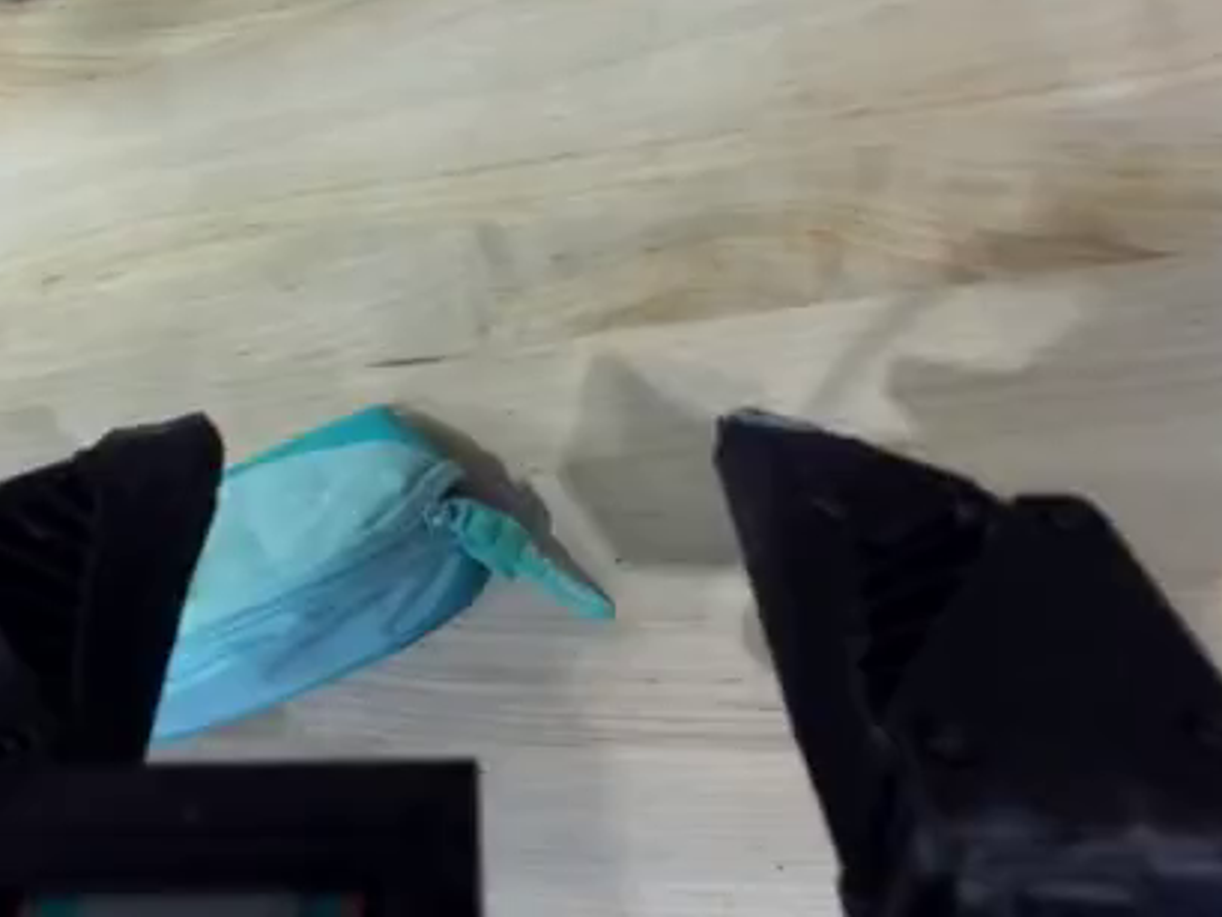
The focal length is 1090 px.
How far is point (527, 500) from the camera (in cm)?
37.5
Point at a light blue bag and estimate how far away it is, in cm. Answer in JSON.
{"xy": [351, 554], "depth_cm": 34.2}
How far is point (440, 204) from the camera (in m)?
0.393
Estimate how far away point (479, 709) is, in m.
0.380
